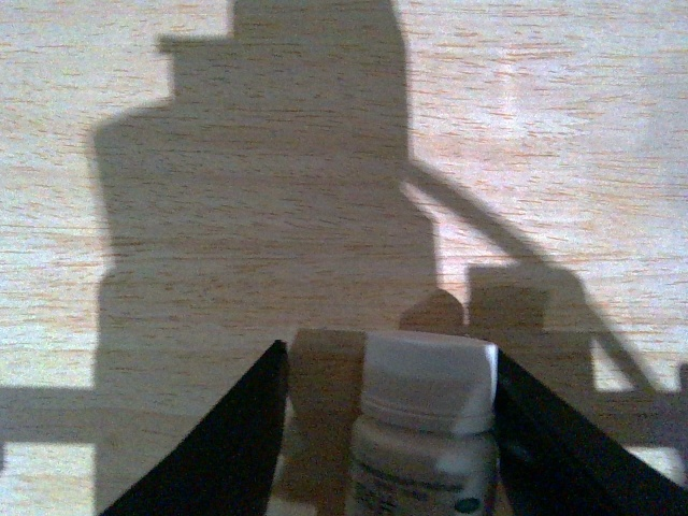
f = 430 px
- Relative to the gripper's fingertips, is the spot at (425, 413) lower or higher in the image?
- Lower.
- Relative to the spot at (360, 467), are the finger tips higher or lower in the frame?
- Higher.
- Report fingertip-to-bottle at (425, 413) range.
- 2.2 cm.
